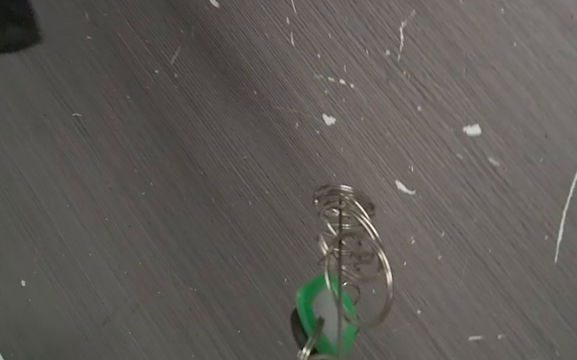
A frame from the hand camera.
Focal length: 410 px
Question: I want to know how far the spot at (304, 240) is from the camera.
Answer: 33.7 centimetres

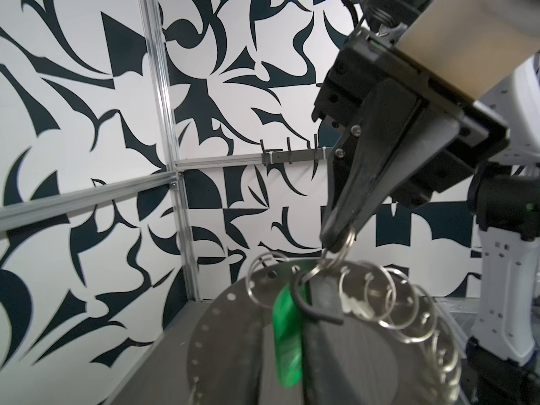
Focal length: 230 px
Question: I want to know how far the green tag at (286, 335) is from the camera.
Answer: 7.7 centimetres

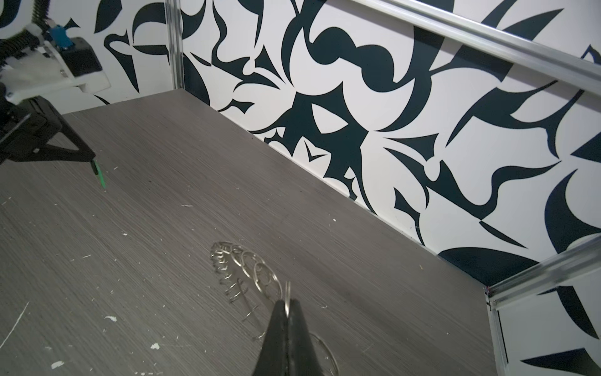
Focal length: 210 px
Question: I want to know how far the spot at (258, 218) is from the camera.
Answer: 48.9 centimetres

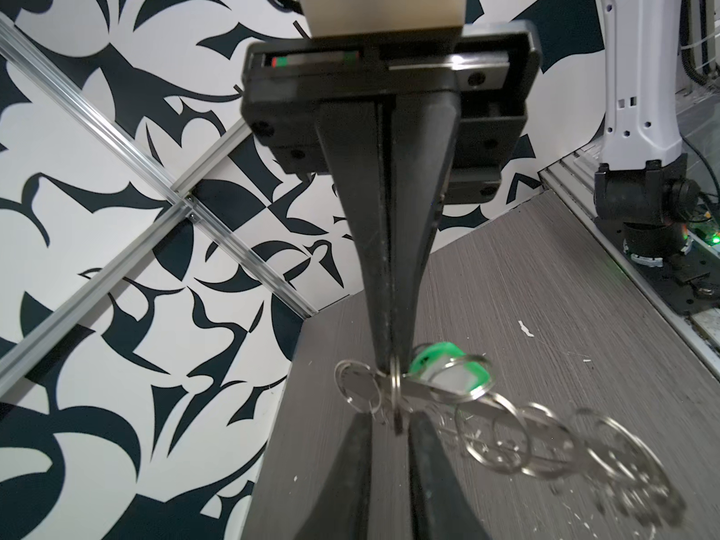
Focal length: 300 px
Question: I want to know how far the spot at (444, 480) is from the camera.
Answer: 6.6 centimetres

